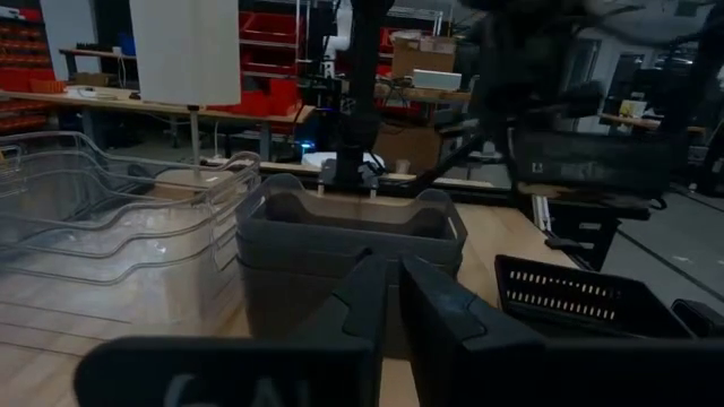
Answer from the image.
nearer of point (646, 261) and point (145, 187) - Point (145, 187)
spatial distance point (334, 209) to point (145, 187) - 0.436 metres
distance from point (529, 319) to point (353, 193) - 0.498 metres
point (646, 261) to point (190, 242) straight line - 3.226 metres
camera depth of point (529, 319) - 0.342 metres
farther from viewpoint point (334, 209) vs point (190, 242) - Point (334, 209)
